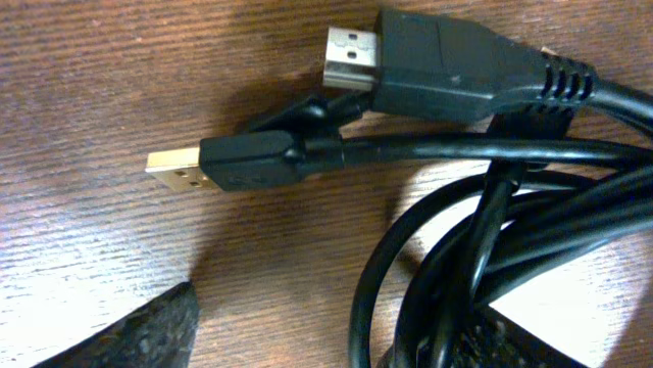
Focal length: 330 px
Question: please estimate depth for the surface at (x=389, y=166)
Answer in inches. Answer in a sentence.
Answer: In camera coordinates, the surface at (x=389, y=166) has a depth of 3.6 inches.

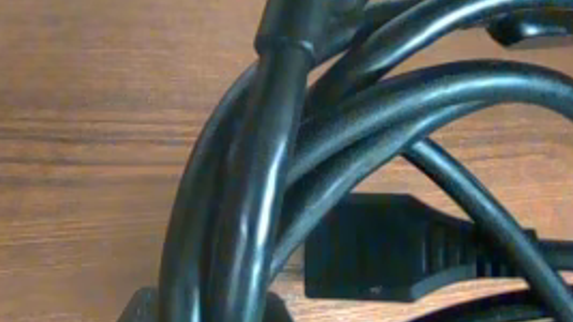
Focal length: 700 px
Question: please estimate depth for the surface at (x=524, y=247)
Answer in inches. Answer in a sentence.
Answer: In camera coordinates, the surface at (x=524, y=247) has a depth of 5.2 inches.

